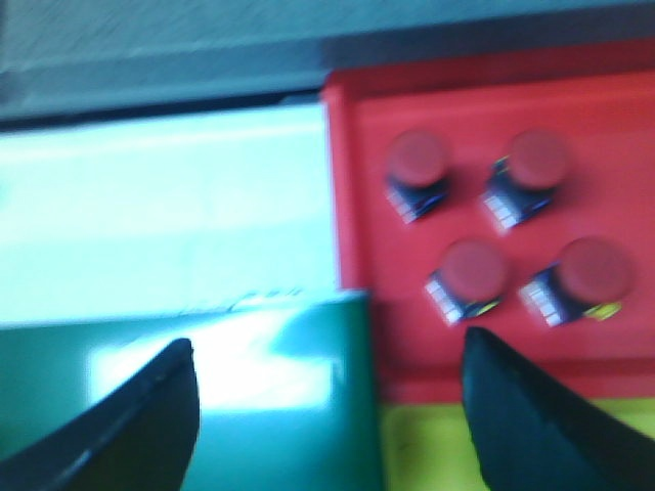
Query: Between the red tray at (476, 101) and the image centre, which has the smaller pixel x-coordinate, the object or the centre?
Result: the centre
Query: Which vertical edge of the frame is the closest one to the red button at (595, 270), left or right?
Result: right
Query: Which thirds line could the red tray at (476, 101) reach without crossing the centre of the frame: left or right?
Result: right
Query: For a narrow frame that holds only half the photo, right or left, which half should go in so the red button at (595, 270) is included?
Result: right
